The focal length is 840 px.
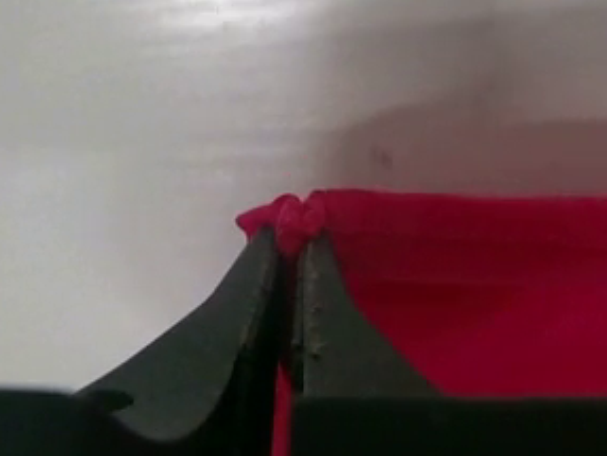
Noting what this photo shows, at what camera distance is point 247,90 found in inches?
7.48

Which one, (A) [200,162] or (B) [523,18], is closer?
(B) [523,18]

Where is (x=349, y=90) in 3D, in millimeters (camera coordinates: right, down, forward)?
(10, -31, 186)

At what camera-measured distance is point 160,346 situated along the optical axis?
0.308ft

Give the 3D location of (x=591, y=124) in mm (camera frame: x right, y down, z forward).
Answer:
(63, -23, 180)

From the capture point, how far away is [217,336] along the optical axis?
0.096 metres

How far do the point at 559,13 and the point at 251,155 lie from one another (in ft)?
0.249

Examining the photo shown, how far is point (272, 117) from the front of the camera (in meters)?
0.191

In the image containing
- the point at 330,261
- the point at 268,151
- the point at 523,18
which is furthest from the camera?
the point at 268,151

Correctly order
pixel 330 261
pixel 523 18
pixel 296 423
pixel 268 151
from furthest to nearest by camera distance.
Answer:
pixel 268 151
pixel 523 18
pixel 330 261
pixel 296 423

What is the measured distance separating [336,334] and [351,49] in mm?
101

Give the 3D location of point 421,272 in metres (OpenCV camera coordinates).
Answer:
(0.024, 0.009, 0.169)

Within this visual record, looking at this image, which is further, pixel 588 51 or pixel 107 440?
pixel 588 51

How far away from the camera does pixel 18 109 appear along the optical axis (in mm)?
201

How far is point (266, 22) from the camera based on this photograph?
7.22 inches

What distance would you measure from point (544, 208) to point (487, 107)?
0.099ft

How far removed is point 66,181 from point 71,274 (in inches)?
0.98

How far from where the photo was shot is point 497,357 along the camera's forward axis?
0.580ft

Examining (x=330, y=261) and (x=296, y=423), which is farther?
(x=330, y=261)

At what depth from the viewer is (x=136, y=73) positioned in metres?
0.193

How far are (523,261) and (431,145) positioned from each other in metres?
0.036

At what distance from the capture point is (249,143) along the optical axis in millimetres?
195

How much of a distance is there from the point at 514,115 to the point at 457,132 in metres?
0.013
